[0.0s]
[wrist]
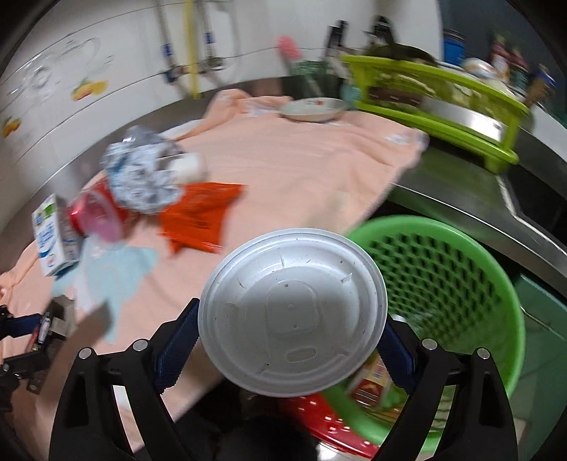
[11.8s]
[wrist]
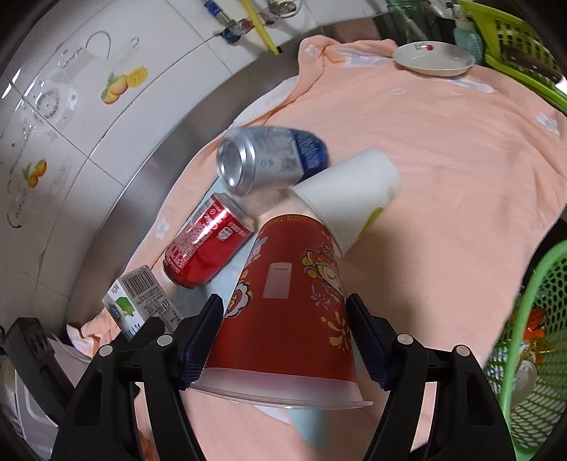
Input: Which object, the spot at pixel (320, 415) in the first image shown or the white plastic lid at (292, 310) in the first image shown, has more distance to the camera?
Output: Depth comparison of the spot at pixel (320, 415) in the first image shown and the white plastic lid at (292, 310) in the first image shown: the farther is the spot at pixel (320, 415) in the first image shown.
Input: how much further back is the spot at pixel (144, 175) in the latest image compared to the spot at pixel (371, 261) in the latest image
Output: The offset in depth of the spot at pixel (144, 175) in the latest image relative to the spot at pixel (371, 261) in the latest image is 6.6 inches.
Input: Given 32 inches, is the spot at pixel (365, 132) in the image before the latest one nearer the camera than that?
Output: yes
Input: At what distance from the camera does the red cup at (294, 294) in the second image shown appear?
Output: The red cup at (294, 294) in the second image shown lies at roughly 3.9 inches from the camera.
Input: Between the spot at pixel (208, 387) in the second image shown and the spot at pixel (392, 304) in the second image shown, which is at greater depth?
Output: Seen from the camera, of the spot at pixel (208, 387) in the second image shown and the spot at pixel (392, 304) in the second image shown the further one is the spot at pixel (392, 304) in the second image shown.
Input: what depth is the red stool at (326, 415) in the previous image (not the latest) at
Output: The scene depth at the red stool at (326, 415) in the previous image (not the latest) is 11.6 inches.
